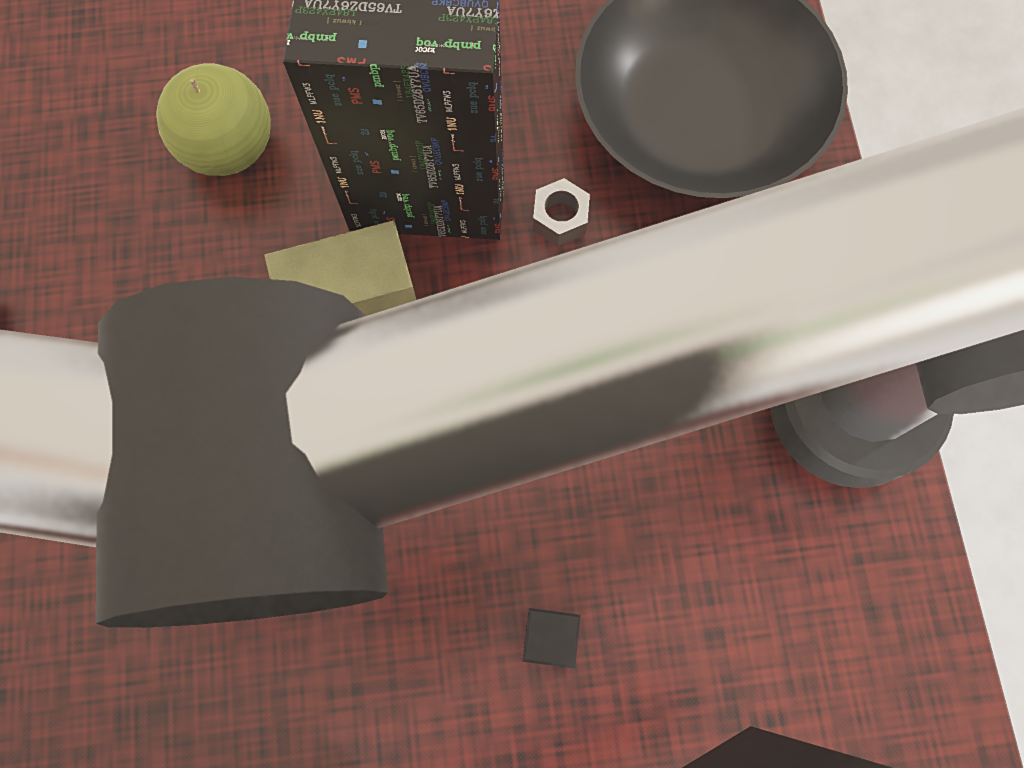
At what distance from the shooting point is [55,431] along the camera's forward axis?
0.721 feet

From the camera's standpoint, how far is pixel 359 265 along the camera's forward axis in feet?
1.64

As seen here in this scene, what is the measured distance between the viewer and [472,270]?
21.75 inches

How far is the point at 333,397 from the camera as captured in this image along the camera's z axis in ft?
0.71

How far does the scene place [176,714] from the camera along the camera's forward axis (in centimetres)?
48.1

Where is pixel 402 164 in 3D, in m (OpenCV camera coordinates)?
(-0.057, -0.115, 0.478)

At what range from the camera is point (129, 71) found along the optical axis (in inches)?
23.37

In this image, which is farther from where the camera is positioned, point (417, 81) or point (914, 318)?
point (417, 81)

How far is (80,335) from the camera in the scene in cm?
54.2

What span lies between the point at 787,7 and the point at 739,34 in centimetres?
3.3

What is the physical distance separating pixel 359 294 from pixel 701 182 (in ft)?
0.72

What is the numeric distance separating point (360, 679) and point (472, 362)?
0.32m

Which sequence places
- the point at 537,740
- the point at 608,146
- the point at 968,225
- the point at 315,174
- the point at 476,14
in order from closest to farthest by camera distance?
the point at 968,225, the point at 476,14, the point at 537,740, the point at 608,146, the point at 315,174

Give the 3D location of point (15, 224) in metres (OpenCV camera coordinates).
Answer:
(-0.305, -0.098, 0.563)

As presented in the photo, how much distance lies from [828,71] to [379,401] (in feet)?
1.48

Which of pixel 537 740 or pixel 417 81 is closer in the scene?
pixel 417 81

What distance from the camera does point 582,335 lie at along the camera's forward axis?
0.21 m
